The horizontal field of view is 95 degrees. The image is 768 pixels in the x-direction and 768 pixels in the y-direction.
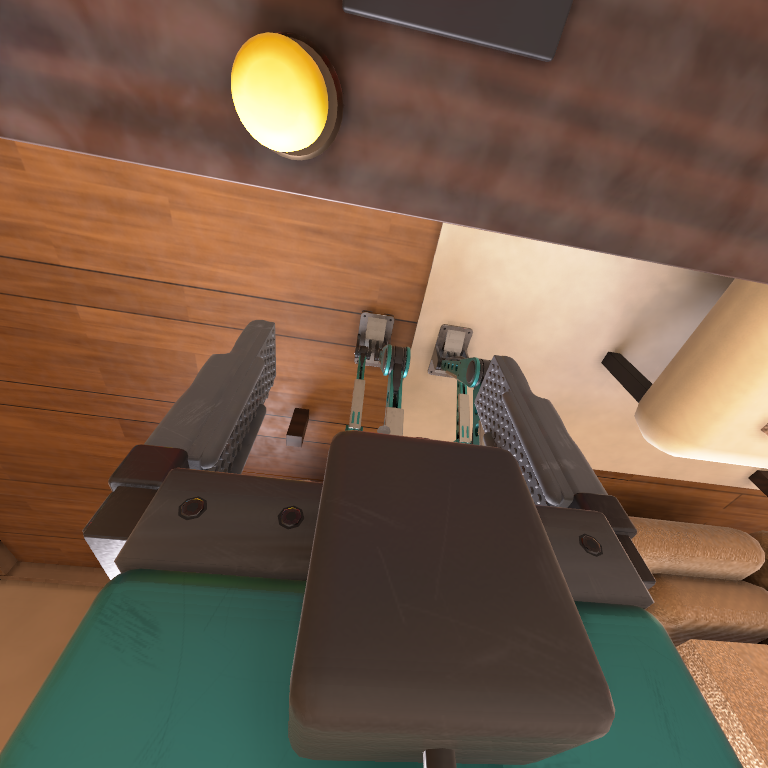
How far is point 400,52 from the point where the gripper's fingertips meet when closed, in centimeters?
23.0

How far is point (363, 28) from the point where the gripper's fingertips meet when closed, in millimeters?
236

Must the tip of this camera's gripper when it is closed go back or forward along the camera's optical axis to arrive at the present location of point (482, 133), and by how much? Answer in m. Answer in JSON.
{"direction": "forward", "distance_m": 0.104}

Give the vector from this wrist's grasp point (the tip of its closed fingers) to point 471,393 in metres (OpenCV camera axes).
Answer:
(0.346, 0.046, 1.215)

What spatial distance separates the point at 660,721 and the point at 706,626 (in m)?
1.958

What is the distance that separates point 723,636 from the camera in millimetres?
1372

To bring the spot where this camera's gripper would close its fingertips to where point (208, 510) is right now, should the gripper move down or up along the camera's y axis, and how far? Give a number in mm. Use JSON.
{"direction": "down", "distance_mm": 32}

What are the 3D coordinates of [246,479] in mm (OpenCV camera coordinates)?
(-28, 19, 70)

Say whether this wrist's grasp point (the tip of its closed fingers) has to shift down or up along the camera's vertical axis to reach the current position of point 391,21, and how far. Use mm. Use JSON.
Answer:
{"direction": "up", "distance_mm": 220}

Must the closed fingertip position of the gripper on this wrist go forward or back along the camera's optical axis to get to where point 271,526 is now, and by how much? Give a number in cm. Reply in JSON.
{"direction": "back", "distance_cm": 9.5}

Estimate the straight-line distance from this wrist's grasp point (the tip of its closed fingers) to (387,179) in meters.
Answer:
0.197

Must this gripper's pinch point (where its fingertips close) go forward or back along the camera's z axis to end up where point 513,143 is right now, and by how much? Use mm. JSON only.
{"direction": "forward", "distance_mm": 107}

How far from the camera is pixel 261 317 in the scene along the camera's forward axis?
1199 mm

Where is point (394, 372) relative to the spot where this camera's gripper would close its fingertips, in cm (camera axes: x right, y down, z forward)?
(2.3, -1.6, 60.2)

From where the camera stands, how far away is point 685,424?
2.954 feet

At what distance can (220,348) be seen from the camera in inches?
50.07

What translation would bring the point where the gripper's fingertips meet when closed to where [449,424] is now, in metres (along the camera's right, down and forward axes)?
(0.278, 0.180, 1.313)

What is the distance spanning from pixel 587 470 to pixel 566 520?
35 mm

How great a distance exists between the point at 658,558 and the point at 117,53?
1938 mm

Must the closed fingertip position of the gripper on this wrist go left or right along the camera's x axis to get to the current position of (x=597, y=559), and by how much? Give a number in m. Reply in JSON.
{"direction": "right", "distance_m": 0.043}
